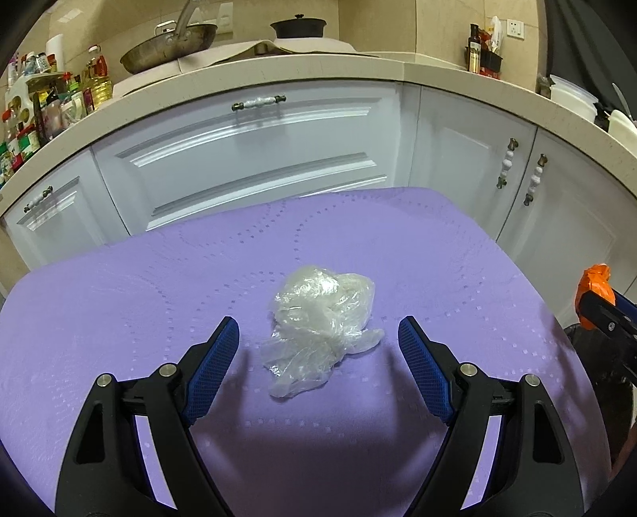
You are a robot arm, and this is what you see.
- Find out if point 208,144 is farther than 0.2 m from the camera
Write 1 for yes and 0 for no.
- 1
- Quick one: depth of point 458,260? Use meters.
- 0.19 m
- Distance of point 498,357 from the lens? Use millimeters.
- 121 mm
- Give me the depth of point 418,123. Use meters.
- 0.58 m
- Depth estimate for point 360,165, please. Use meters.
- 0.68 m
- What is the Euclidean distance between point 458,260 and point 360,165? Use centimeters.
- 57 cm
